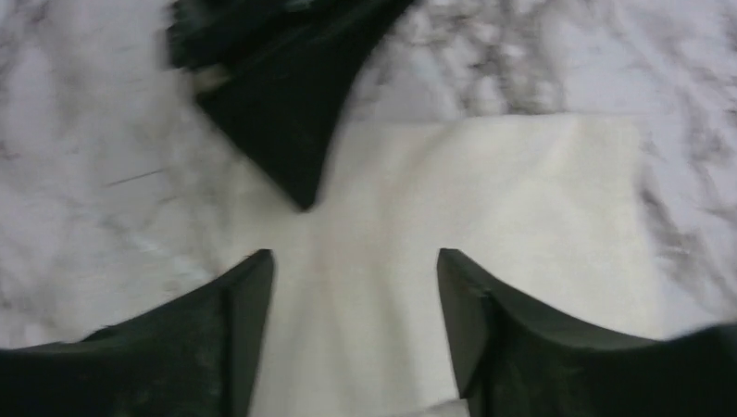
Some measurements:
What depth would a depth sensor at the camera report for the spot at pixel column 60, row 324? 20.6 centimeters.
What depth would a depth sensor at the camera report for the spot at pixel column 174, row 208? 23.0 centimeters.
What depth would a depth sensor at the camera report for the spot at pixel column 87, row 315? 20.9 centimeters.
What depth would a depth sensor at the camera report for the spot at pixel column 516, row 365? 7.2 centimeters.
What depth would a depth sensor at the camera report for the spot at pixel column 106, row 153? 23.2 centimeters.
